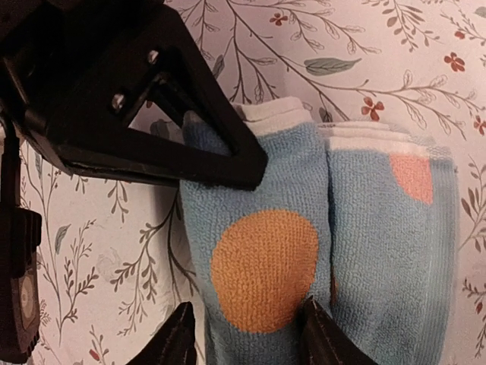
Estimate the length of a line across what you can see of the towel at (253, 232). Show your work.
Actual span ≈ 5.7 cm
Edges: (187, 235), (329, 230)
Apparent span = sqrt((329 - 187)^2 + (235 - 230)^2) = 142 px
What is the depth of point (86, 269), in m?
0.147
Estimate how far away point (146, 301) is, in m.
0.134
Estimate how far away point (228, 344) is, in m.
0.088
